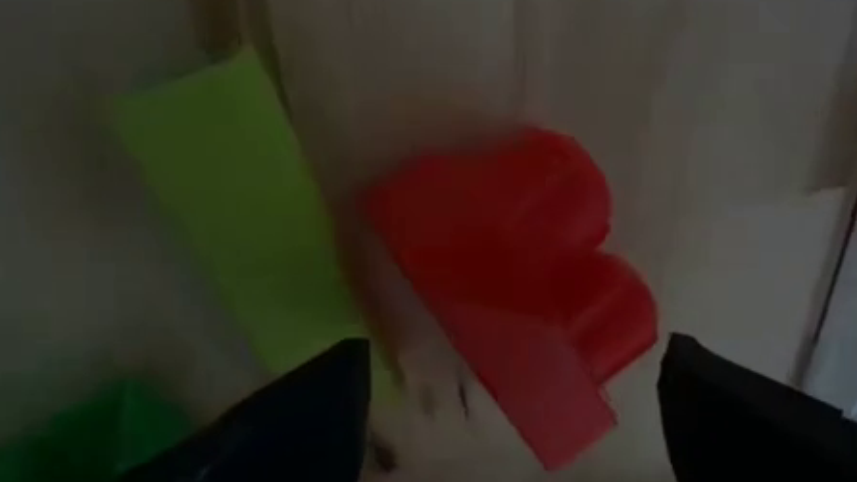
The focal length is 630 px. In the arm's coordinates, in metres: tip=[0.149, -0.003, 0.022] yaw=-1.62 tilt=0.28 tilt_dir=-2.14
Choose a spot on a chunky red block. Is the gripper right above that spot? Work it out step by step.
Chunky red block: pixel (508, 285)
Spot straight below the gripper: (510, 350)
Error right in the picture ≈ -0.001 m
Error up in the picture ≈ 0.013 m
Picture right, in the arm's axes = (cos(yaw), sin(yaw)) = (cos(-1.62), sin(-1.62)) = (-0.049, -0.999)
Picture up, in the arm's axes = (-sin(yaw), cos(yaw)) = (0.999, -0.049)
Move = error right · picture right + error up · picture up = -0.001 · (-0.049, -0.999) + 0.013 · (0.999, -0.049) = (0.013, 0.000) m
Target = tip + move = (0.149, -0.003) + (0.013, 0.000) = (0.162, -0.003) m
Distance to move = √(0.013² + 0.000²) = 0.013 m
Lined up (within 0.02 m)? 0.013 < 0.02, so yes
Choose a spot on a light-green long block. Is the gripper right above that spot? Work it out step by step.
Light-green long block: pixel (229, 198)
Spot straight below the gripper: (510, 350)
Error right in the picture ≈ -0.044 m
Error up in the picture ≈ 0.029 m
Picture right, in the arm's axes = (cos(yaw), sin(yaw)) = (cos(-1.62), sin(-1.62)) = (-0.049, -0.999)
Picture up, in the arm's axes = (-sin(yaw), cos(yaw)) = (0.999, -0.049)
Move = error right · picture right + error up · picture up = -0.044 · (-0.049, -0.999) + 0.029 · (0.999, -0.049) = (0.031, 0.043) m
Target = tip + move = (0.149, -0.003) + (0.031, 0.043) = (0.180, 0.040) m
Distance to move = √(0.031² + 0.043²) = 0.053 m
Lined up (within 0.02 m)? 0.053 ≥ 0.02, so no
